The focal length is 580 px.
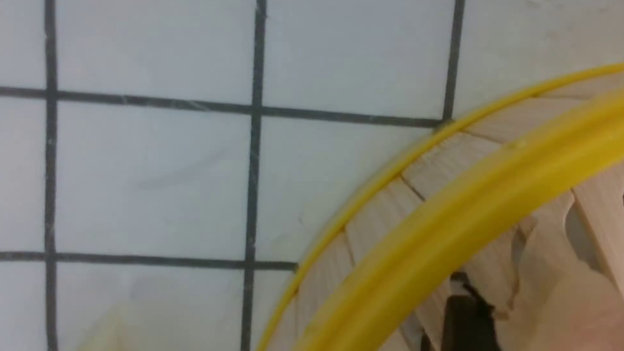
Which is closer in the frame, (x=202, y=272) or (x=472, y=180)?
(x=472, y=180)

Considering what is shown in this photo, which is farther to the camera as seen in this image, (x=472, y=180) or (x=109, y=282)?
(x=109, y=282)

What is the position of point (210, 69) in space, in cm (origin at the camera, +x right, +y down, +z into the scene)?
(-2.4, -2.6, 14.3)

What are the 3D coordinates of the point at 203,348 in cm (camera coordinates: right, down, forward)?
(-2.8, 4.5, 15.2)

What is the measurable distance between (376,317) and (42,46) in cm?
10.3

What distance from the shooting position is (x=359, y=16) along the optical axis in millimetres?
142

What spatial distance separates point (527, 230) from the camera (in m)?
0.122

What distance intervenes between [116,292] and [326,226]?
5.5cm

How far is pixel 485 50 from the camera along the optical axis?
0.144 meters

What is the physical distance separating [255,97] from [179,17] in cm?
2.5

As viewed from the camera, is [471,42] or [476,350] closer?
[476,350]

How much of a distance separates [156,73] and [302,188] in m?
0.044

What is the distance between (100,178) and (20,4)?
0.142 ft

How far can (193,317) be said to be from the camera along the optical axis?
151 millimetres

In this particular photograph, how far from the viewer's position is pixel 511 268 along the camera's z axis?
12.3 cm

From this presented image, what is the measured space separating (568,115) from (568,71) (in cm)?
6.1

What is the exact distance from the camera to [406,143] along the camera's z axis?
147 mm

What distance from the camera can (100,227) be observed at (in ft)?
0.483

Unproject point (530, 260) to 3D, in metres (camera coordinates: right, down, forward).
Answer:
(0.047, 0.018, 0.122)

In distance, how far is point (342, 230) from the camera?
141 mm

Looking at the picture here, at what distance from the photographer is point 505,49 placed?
14.4 centimetres
